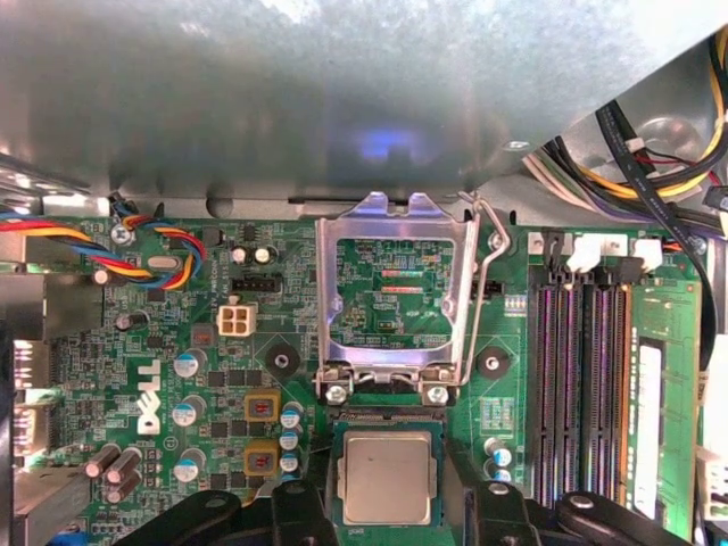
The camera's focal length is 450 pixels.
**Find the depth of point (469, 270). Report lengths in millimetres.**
Estimated at 138 mm.

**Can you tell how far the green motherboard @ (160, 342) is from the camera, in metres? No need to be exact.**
Estimated at 0.16 m.

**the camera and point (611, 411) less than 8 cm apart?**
No.

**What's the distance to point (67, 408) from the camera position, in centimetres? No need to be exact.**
Depth: 16 cm.

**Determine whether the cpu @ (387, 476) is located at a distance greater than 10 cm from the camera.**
Yes.

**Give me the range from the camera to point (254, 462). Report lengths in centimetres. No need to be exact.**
Somewhere near 15 cm.

